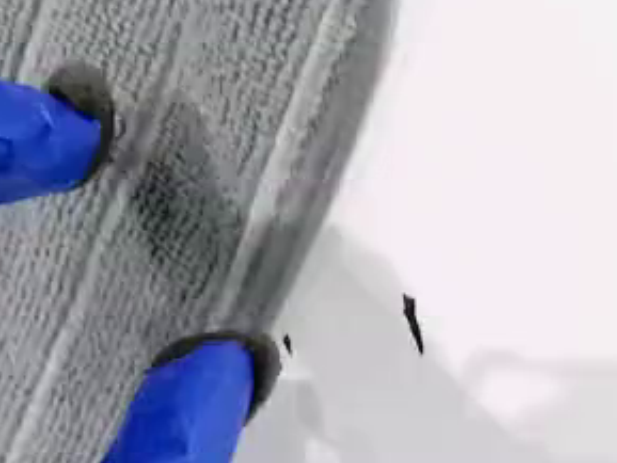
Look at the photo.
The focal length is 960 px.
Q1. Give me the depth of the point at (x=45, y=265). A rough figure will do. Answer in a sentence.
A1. Its depth is about 19 cm.

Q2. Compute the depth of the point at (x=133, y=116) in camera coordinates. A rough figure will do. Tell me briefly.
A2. Maybe 18 cm.

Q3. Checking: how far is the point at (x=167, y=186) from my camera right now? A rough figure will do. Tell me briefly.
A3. Roughly 18 cm.

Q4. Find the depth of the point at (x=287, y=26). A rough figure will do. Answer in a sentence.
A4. It's roughly 16 cm from the lens.

